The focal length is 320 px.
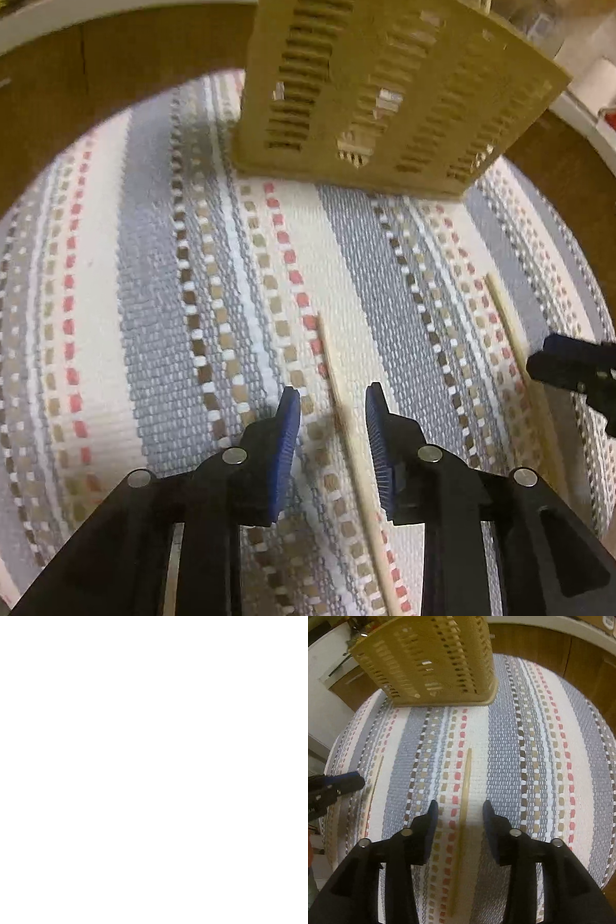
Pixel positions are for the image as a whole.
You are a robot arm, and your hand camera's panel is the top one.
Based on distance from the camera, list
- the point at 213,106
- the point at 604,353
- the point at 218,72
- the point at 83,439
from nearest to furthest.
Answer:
the point at 83,439 → the point at 604,353 → the point at 213,106 → the point at 218,72

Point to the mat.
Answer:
(153, 296)

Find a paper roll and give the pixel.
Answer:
[608, 84]

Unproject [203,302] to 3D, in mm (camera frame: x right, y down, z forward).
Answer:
(-51, -3, 152)

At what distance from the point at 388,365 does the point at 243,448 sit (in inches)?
3.93

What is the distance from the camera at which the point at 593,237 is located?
0.57 meters

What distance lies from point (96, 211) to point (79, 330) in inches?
2.94

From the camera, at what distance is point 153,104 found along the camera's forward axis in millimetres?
201

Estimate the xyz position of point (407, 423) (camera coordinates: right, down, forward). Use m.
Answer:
(0.030, 0.036, 0.090)

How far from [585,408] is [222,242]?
31.1 centimetres

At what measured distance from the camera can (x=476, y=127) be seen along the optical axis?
6.13 inches

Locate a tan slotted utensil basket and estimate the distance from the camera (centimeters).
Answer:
[386, 84], 13.1 centimeters

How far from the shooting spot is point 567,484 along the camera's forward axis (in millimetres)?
155

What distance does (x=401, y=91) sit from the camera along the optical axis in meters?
0.13

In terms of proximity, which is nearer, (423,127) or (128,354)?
(128,354)

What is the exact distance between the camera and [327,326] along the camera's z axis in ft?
0.53

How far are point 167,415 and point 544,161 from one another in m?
0.97

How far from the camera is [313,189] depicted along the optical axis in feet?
0.65

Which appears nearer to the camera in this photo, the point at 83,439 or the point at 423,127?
the point at 83,439

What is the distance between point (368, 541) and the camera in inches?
4.79
